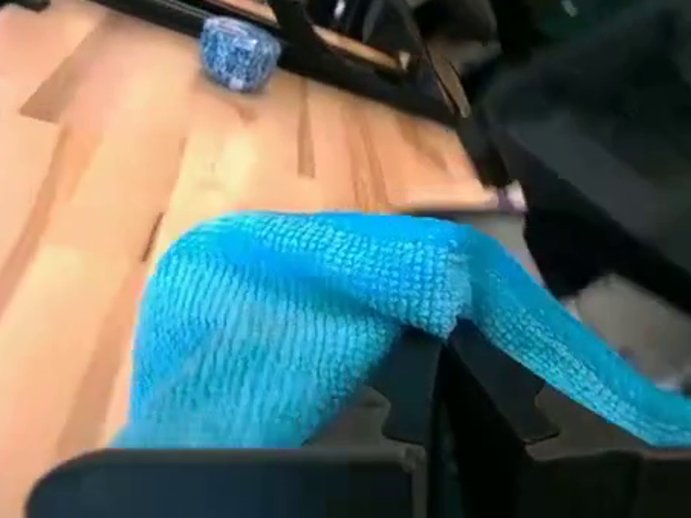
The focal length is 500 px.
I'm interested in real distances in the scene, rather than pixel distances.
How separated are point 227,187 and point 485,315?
246mm

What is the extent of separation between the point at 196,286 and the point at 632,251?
85 mm

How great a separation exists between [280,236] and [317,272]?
0.033ft

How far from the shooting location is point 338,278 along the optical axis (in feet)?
0.28

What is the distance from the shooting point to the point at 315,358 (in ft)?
0.28

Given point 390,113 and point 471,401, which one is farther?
point 390,113

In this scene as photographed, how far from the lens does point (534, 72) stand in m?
0.10

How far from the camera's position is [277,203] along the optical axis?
0.31m

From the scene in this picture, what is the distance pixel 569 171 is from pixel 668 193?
18 millimetres

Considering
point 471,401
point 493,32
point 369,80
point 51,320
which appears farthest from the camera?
point 369,80

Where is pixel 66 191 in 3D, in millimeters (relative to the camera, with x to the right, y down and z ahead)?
(-134, -33, 256)

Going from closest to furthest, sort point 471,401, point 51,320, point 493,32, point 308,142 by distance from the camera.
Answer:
point 471,401, point 493,32, point 51,320, point 308,142

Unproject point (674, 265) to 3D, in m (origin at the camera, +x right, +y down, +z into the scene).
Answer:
(0.060, 0.001, 0.084)

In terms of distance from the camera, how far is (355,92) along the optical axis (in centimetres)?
50.7

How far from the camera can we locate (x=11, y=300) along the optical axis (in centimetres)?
20.2

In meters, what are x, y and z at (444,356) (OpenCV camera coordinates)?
(0.017, 0.017, 0.085)

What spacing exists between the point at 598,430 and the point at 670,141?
0.06m

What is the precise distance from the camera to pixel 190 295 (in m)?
0.09

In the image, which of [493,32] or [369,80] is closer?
[493,32]

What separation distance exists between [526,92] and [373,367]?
2.51 inches

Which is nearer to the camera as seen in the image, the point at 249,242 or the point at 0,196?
the point at 249,242

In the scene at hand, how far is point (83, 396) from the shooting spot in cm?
18.4

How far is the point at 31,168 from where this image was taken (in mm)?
260
